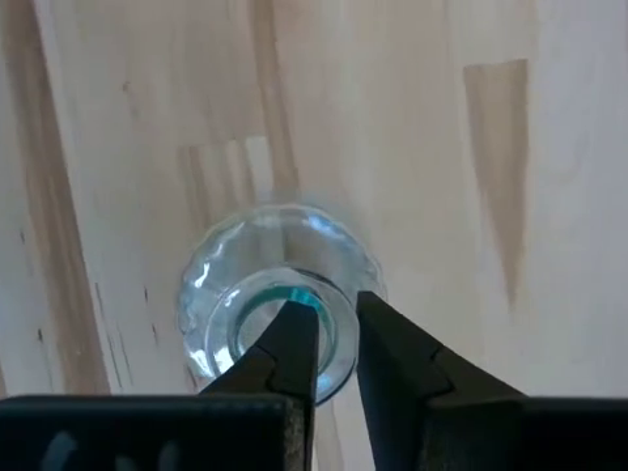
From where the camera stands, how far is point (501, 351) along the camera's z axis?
208 mm

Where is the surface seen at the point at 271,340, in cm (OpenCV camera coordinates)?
(-0.8, 1.9, 7.6)

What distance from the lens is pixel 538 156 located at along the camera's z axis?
20.3 centimetres

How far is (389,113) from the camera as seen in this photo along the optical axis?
0.192 meters

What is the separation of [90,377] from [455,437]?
18.0 cm

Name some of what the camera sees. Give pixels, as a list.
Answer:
- clear ribbed vase [271, 314]

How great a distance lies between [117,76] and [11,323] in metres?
0.116

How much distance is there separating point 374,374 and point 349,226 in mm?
114

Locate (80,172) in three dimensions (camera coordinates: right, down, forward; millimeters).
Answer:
(-100, -27, 177)

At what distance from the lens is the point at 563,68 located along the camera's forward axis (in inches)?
7.92

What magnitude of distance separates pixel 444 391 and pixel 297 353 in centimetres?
2.4

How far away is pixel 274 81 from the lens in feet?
0.607

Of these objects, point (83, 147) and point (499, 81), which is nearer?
point (83, 147)

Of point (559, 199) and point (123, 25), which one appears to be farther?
point (559, 199)

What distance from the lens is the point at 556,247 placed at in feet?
0.682

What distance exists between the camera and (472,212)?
7.91 inches

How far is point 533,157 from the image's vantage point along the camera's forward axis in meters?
0.203
